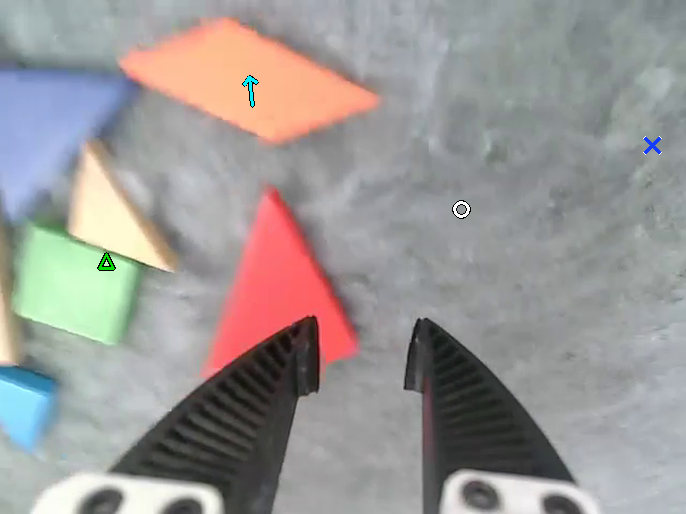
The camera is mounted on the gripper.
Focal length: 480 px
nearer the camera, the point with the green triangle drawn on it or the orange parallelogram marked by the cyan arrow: orange parallelogram marked by the cyan arrow
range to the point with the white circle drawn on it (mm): 168
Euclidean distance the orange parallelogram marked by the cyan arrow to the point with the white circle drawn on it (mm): 82
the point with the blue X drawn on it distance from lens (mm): 161
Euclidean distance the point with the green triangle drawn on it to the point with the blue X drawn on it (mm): 188
